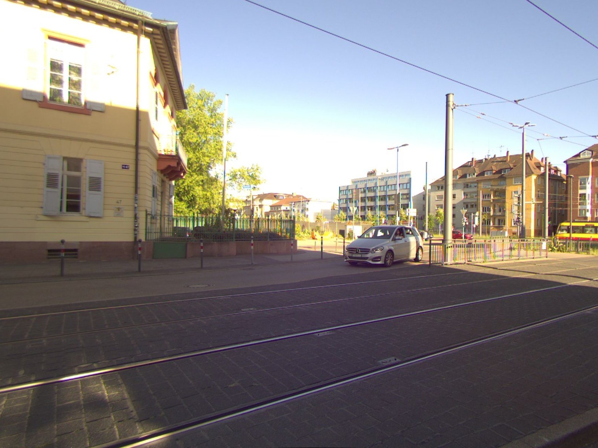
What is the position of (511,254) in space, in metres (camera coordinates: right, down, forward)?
(9.63, 1.31, 16.22)

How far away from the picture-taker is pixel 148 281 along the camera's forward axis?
940 cm

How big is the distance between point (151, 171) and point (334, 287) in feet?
38.0

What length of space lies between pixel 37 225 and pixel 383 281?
39.4ft

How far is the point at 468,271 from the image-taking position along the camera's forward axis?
11.3m

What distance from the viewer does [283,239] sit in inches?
741

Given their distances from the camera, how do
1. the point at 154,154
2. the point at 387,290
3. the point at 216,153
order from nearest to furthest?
the point at 387,290, the point at 154,154, the point at 216,153

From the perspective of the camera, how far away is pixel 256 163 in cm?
6104

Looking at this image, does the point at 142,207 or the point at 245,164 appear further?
the point at 245,164

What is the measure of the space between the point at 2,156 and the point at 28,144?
0.85m

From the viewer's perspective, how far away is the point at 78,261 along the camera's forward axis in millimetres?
13026

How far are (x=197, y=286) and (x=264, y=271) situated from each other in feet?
10.7

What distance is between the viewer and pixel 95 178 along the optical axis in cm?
1405

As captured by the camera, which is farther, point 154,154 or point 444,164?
point 154,154

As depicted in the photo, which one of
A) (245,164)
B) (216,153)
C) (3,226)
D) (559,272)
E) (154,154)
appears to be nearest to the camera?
(559,272)

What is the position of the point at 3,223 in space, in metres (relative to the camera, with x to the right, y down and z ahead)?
(-9.85, -0.02, 12.83)

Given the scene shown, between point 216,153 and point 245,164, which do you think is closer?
point 216,153

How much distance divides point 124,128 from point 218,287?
9.49 metres

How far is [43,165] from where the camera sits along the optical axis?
43.5ft

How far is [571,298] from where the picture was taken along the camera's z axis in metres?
7.05

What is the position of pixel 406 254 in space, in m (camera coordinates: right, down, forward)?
(4.50, 1.23, 15.14)

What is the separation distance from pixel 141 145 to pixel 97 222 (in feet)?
10.8

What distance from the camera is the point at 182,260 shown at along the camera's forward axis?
1363cm
